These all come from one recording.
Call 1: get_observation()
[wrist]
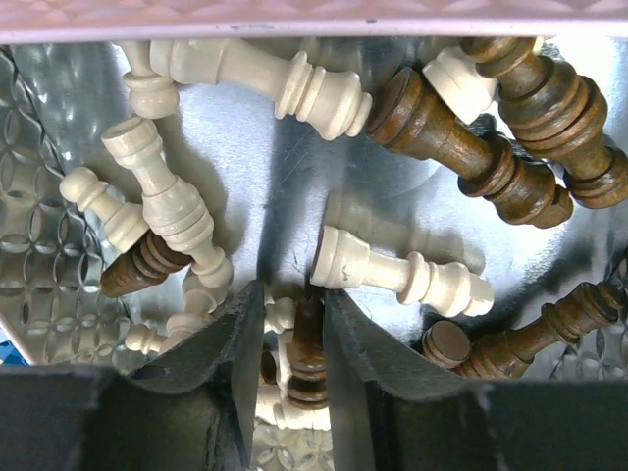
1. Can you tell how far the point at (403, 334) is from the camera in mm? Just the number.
160
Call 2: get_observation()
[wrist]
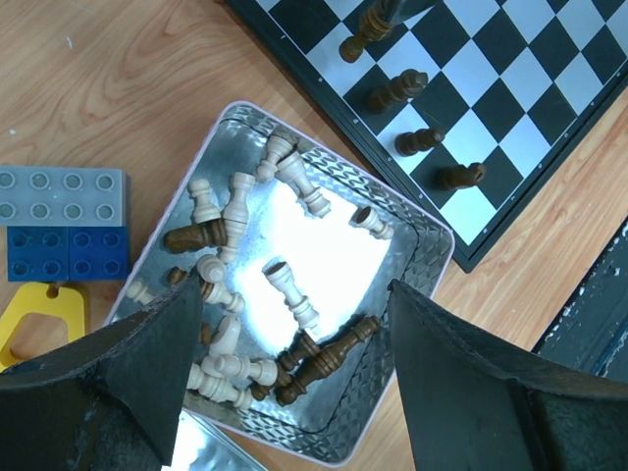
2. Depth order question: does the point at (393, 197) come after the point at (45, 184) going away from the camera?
yes
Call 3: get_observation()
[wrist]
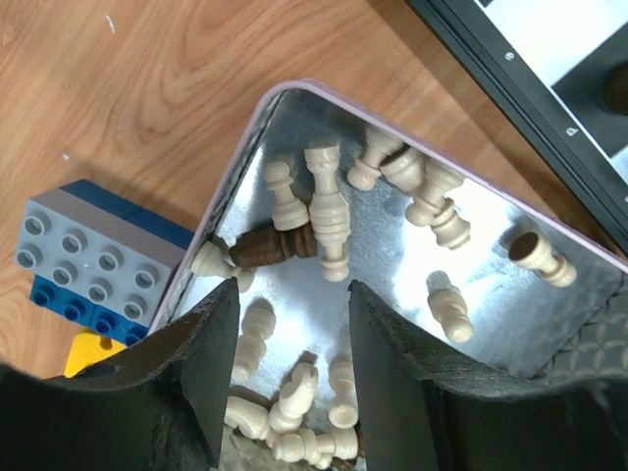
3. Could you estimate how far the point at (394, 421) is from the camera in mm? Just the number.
83
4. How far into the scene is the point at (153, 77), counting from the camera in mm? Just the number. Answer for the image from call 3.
180
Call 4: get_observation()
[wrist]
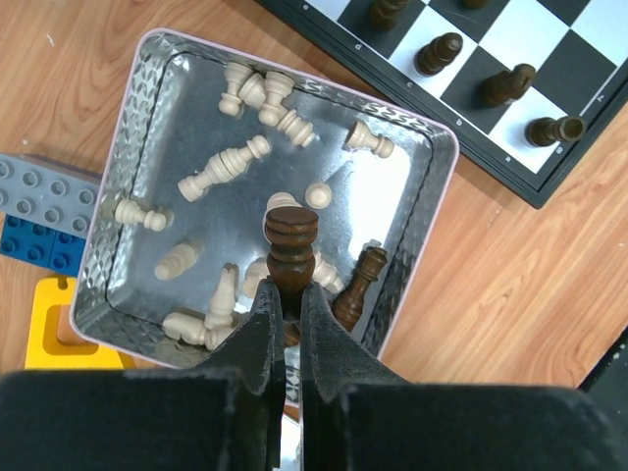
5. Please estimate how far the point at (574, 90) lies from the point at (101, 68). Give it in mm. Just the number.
277
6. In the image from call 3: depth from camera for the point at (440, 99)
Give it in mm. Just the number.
175
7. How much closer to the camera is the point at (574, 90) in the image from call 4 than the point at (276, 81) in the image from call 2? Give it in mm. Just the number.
51
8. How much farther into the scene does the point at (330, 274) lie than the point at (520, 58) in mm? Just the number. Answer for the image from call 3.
37
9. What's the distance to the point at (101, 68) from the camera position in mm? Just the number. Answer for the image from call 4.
254
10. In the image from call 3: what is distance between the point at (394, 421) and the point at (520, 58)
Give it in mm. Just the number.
130
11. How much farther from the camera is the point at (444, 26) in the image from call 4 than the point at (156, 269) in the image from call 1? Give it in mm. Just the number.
104
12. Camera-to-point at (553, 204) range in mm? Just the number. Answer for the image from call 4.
273
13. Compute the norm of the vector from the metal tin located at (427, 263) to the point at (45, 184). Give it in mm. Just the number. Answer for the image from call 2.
242
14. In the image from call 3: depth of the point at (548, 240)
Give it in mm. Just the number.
181
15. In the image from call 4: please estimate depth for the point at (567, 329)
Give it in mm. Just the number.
286
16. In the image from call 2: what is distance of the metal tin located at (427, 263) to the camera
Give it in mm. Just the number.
302
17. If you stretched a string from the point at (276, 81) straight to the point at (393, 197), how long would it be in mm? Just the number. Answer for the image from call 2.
114
